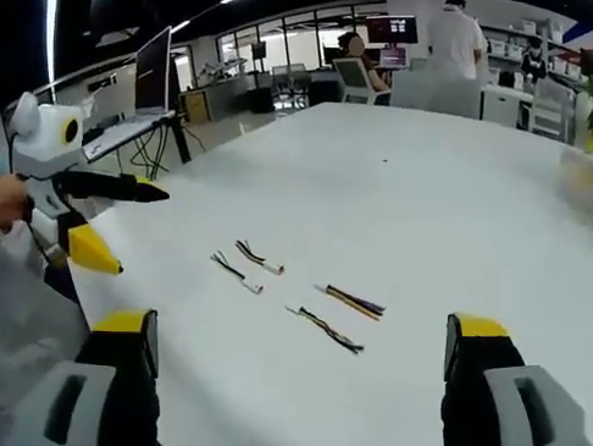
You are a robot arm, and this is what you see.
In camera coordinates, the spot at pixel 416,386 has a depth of 6.7 inches.
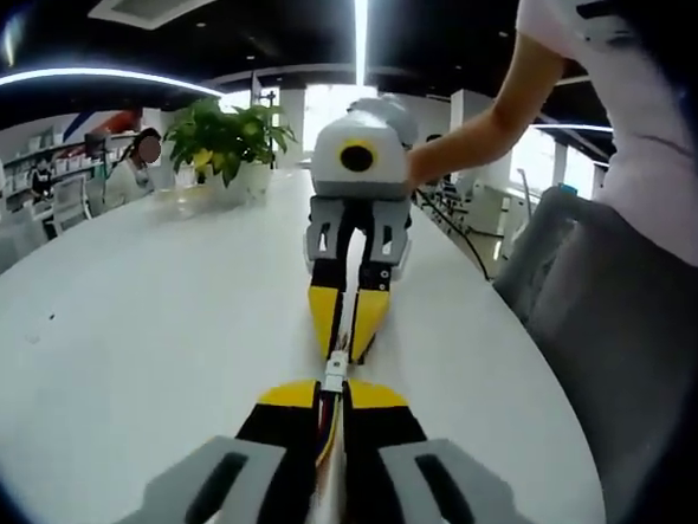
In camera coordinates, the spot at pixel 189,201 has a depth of 21.7 inches.
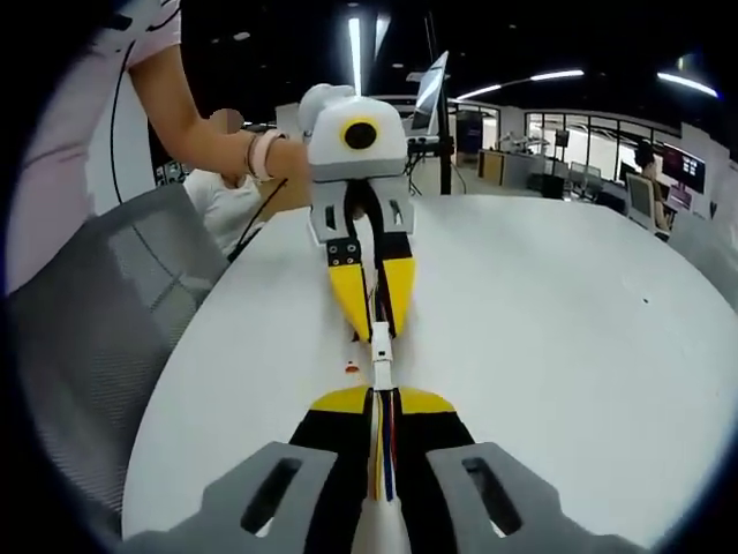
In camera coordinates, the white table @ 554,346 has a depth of 6.5 inches.
